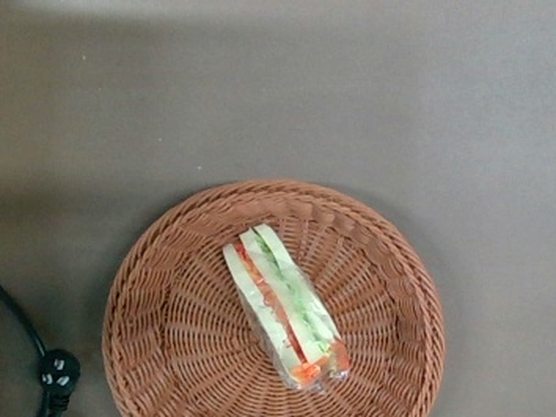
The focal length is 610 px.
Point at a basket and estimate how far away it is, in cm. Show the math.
Position in the image: (200, 392)
Edges: (104, 342), (443, 342)
Apparent size = 443 − 104 = 339 px
Physical size ≈ 29.2 cm
Distance = focal length × physical size ÷ apparent size = 610 × 29.2 ÷ 339 = 52.5 cm
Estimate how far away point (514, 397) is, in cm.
59.7
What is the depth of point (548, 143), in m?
0.560
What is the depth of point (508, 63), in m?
0.547
